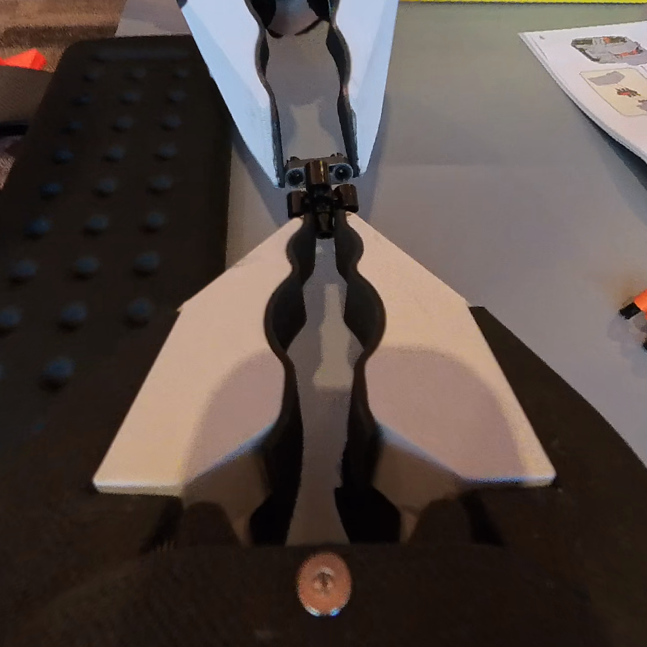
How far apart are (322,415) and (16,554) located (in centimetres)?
12.4

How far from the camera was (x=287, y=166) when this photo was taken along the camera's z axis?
154 millimetres

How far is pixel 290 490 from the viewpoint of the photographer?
16.7 cm

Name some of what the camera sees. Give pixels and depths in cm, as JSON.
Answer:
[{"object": "black cross-shaped connector", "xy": [320, 202], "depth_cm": 14.8}]

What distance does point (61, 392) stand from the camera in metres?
0.16

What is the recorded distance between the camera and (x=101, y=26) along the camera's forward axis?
4.853ft

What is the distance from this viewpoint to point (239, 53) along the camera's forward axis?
14.0cm

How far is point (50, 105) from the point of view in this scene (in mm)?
229

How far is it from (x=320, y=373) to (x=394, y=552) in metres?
0.13

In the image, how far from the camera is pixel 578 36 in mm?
298

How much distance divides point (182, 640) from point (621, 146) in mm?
299

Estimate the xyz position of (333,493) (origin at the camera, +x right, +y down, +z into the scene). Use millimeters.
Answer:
(3, 55, 168)

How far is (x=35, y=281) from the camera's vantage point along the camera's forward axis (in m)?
0.18

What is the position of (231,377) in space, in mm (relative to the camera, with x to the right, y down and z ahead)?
(-16, 8, 83)
